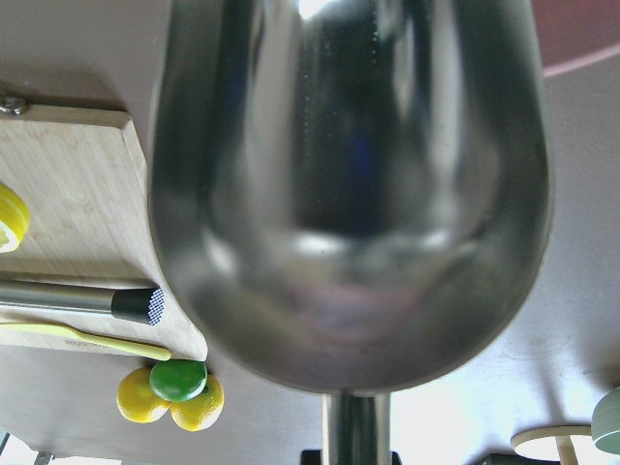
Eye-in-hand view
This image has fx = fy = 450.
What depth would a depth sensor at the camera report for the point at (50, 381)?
Its depth is about 25.7 inches.
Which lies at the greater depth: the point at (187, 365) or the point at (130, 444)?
The point at (130, 444) is further away.
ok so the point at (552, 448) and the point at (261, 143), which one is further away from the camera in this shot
The farther one is the point at (552, 448).
